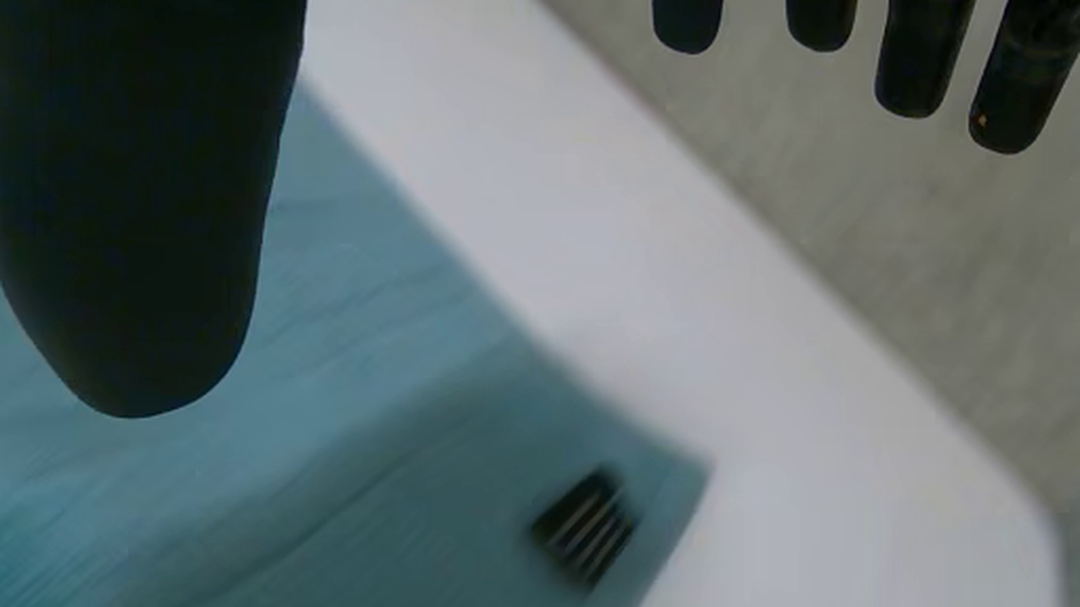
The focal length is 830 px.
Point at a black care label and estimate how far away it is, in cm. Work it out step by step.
Position in the image: (585, 528)
Edge pixels: (563, 498), (618, 553)
Apparent size = √((618 - 563)² + (553 - 498)²) = 78 px
Real size ≈ 2.8 cm
Depth = focal length · real size / apparent size = 830 · 2.8 / 78 = 29.8 cm
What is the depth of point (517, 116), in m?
0.483
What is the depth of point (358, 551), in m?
0.235
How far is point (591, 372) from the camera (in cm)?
36.3
